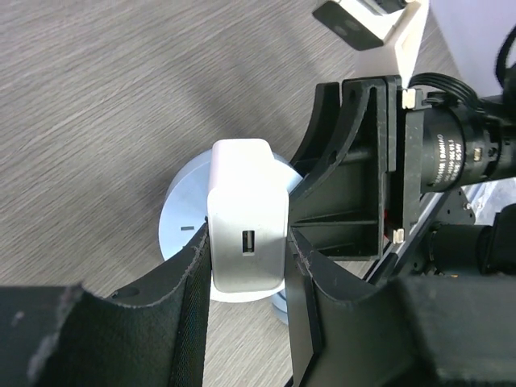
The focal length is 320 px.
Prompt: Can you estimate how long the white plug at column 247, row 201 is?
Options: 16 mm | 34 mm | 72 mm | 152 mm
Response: 72 mm

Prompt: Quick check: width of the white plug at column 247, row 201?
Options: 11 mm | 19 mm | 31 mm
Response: 31 mm

